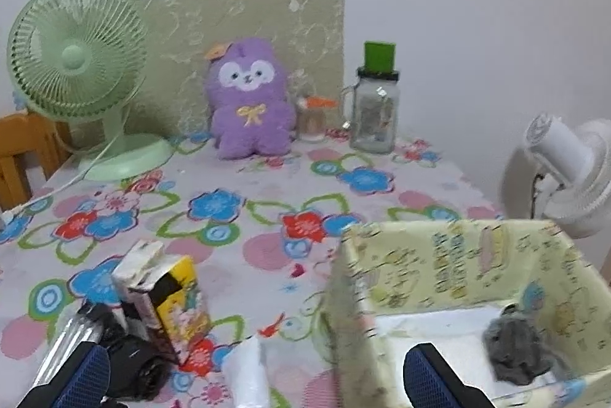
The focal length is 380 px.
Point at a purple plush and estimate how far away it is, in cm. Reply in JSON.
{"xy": [253, 114], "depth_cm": 57.9}
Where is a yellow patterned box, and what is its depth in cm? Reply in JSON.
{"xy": [389, 267], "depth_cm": 26.9}
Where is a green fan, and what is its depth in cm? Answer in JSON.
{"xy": [79, 37], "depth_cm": 41.1}
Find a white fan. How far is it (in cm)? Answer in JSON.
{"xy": [571, 184], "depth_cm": 59.2}
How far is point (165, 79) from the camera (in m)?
0.664
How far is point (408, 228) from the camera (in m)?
0.254
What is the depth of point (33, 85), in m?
0.441
